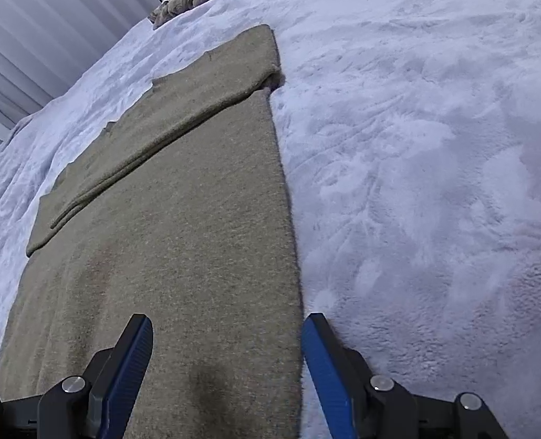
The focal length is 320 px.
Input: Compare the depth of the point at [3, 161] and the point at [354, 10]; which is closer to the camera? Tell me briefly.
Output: Pretty sure it's the point at [354, 10].
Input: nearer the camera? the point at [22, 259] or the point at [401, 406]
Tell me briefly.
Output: That's the point at [401, 406].
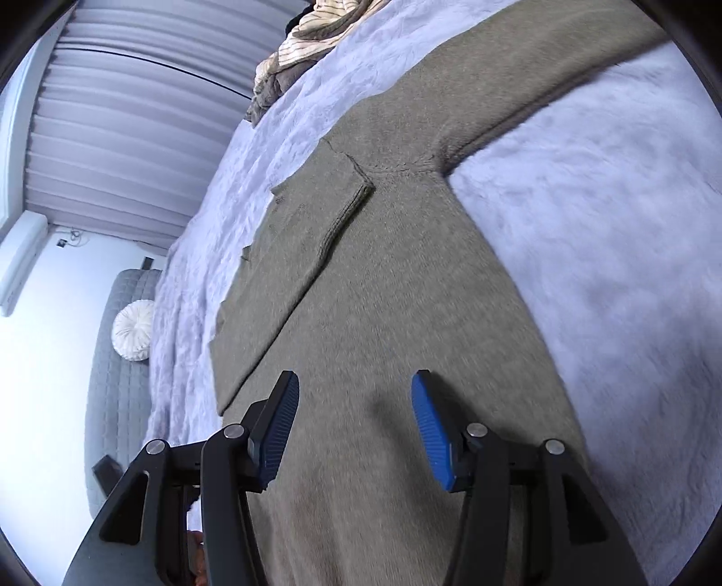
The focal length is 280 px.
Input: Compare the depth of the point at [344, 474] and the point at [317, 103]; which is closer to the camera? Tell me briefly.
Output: Pretty sure it's the point at [344, 474].
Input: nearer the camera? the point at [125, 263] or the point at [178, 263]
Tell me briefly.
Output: That's the point at [178, 263].
